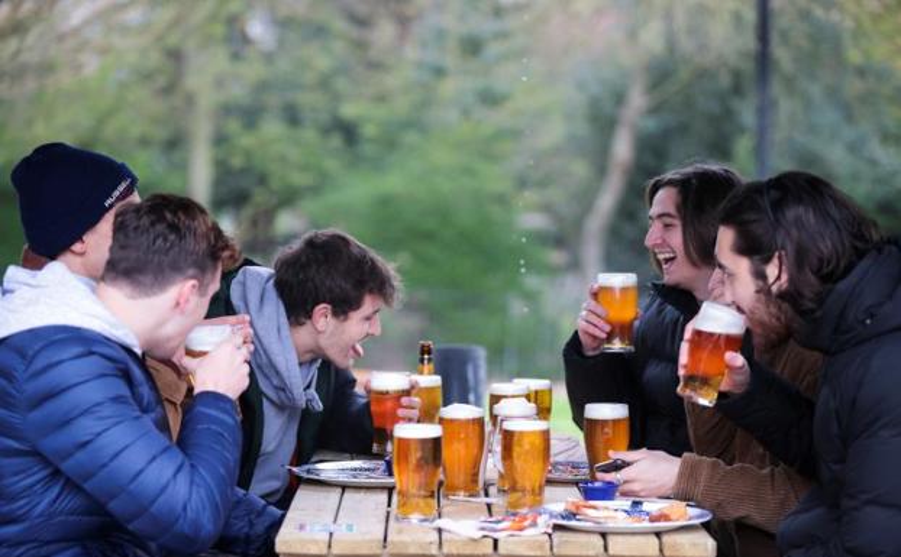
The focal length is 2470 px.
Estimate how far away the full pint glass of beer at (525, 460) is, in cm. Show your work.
Edge pixels: (523, 418), (523, 511)
True size: about 18.6 cm
Size in the image = 511 - 418 = 93 px
Distance = focal length * true size / size in the image = 2470 * 18.6 / 93 = 494.0 cm
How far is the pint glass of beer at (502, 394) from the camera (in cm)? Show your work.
Edge pixels: (494, 382), (494, 426)
True size: about 10.8 cm
Size in the image = 426 - 382 = 44 px
Distance = focal length * true size / size in the image = 2470 * 10.8 / 44 = 606.3 cm
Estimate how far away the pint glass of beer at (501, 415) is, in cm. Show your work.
Edge pixels: (502, 398), (502, 490)
True size: about 20.0 cm
Size in the image = 490 - 398 = 92 px
Distance = focal length * true size / size in the image = 2470 * 20.0 / 92 = 537.0 cm
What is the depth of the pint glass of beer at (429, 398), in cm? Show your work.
Edge pixels: (427, 374), (427, 422)
True size: about 12.0 cm
Size in the image = 422 - 374 = 48 px
Distance = focal length * true size / size in the image = 2470 * 12.0 / 48 = 617.5 cm
